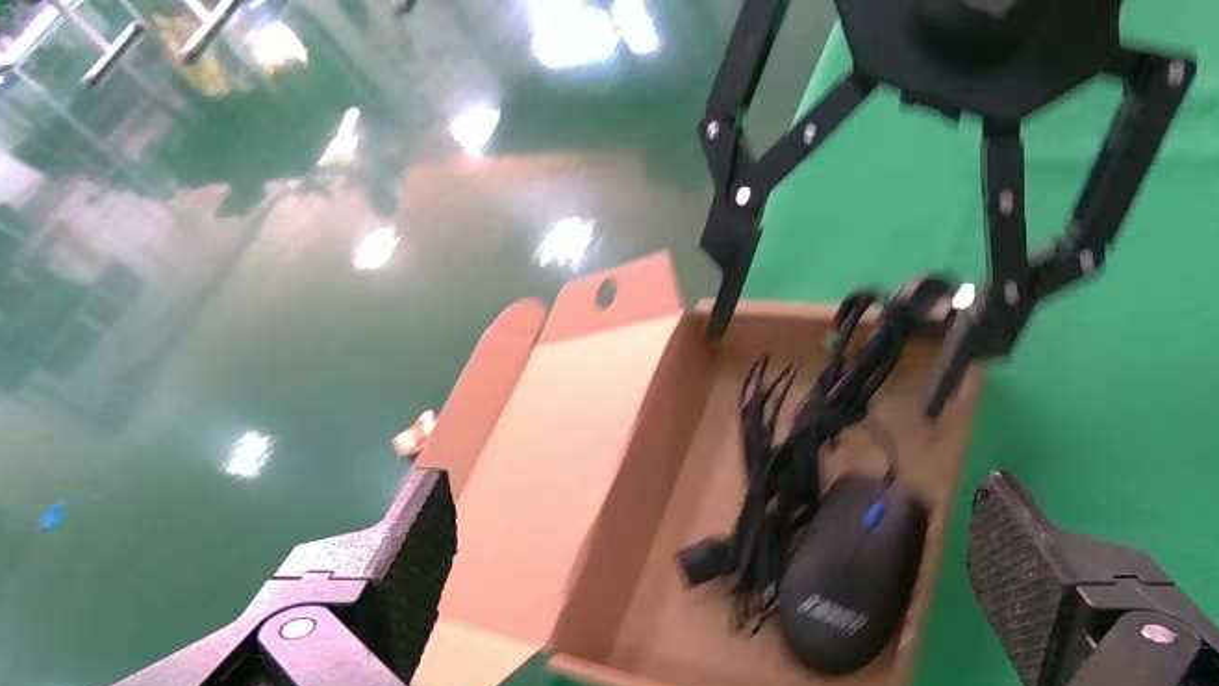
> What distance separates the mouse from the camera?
15.3 inches
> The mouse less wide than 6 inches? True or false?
true
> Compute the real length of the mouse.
4.0 inches
